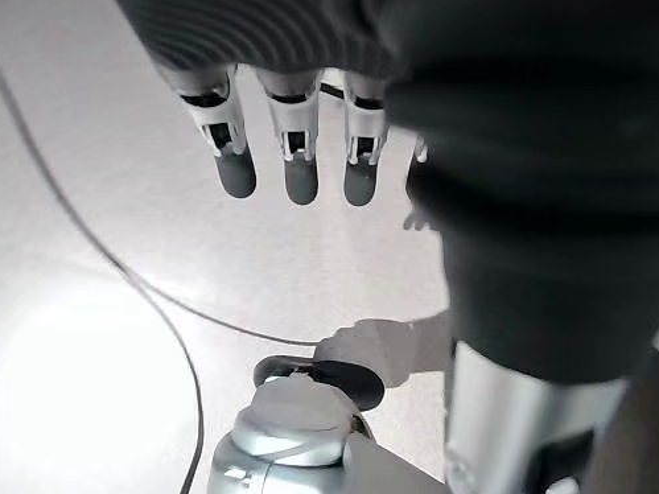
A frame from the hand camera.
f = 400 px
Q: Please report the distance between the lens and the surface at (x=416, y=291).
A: 25.6 inches
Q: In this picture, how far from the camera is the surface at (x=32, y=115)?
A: 25.2 inches
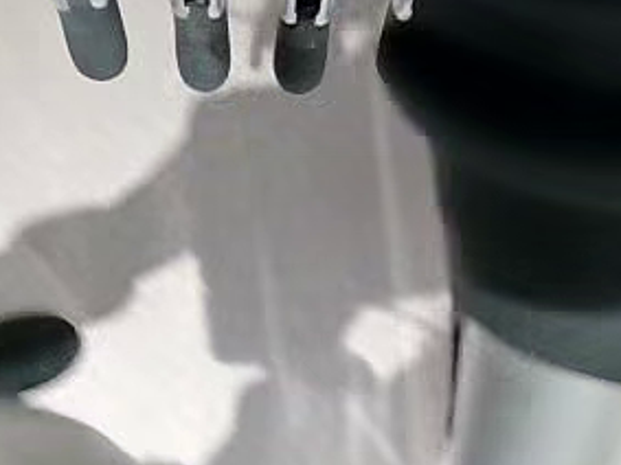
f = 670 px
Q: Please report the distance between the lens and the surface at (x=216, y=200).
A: 27.4 inches
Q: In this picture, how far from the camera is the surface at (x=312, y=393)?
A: 28.1 inches
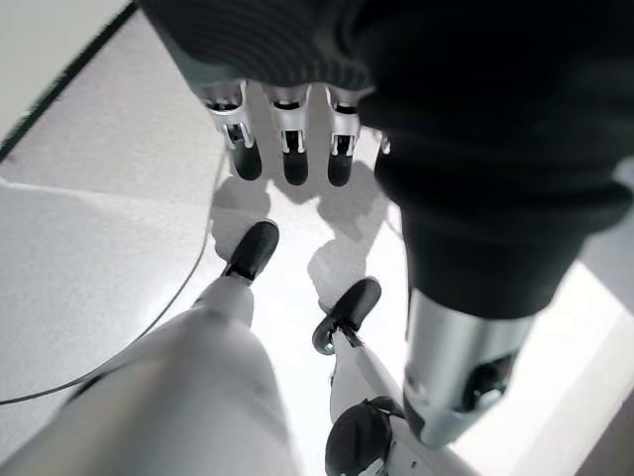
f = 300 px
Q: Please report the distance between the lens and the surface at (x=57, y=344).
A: 22.6 inches
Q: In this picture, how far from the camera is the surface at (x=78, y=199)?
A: 22.2 inches
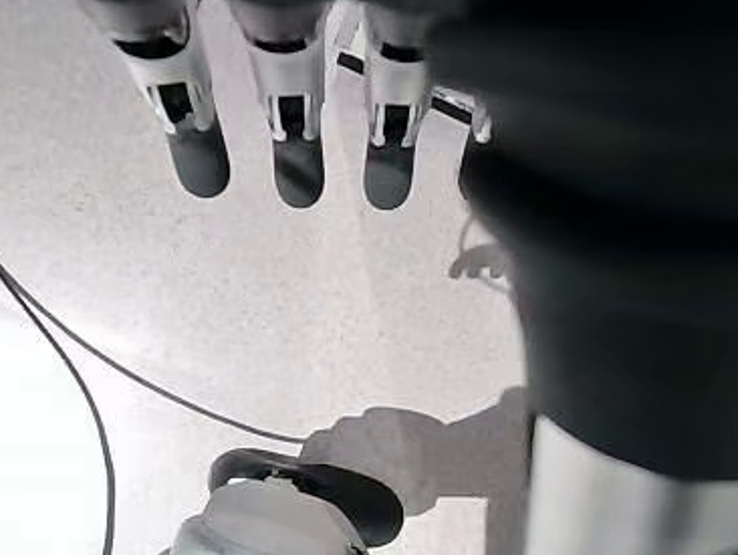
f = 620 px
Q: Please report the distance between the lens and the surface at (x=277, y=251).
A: 25.5 inches
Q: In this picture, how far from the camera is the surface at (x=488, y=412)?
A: 26.0 inches
